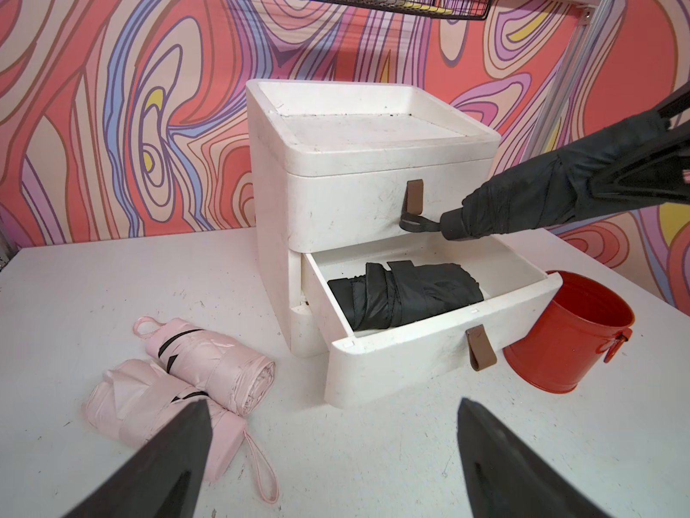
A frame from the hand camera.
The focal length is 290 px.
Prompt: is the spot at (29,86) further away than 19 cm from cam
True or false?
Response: true

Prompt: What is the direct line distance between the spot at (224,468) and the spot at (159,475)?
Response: approx. 24.6 cm

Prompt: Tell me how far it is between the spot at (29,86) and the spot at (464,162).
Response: approx. 63.5 cm

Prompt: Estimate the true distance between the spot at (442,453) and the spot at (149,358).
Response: approx. 35.8 cm

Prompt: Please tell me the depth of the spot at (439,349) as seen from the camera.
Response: approx. 26.8 cm

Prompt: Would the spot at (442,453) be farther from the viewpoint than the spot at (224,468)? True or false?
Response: true

